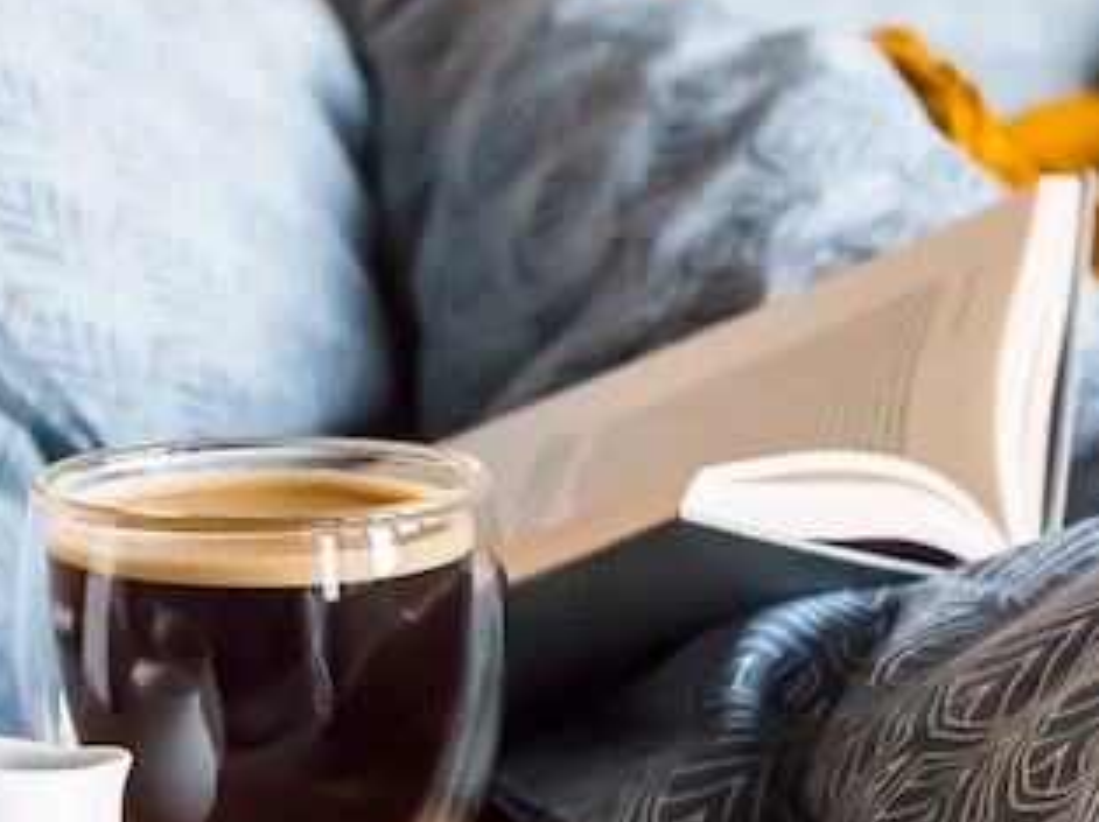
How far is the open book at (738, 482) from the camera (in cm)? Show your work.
Edges: (512, 717), (1093, 188)
Actual size ≈ 16.4 cm
Size in the image = √((1093 − 512)² + (717 − 188)²) = 786 px
Focal length ≈ 4600 px
Depth = focal length × actual size / size in the image = 4600 × 16.4 / 786 = 96.0 cm
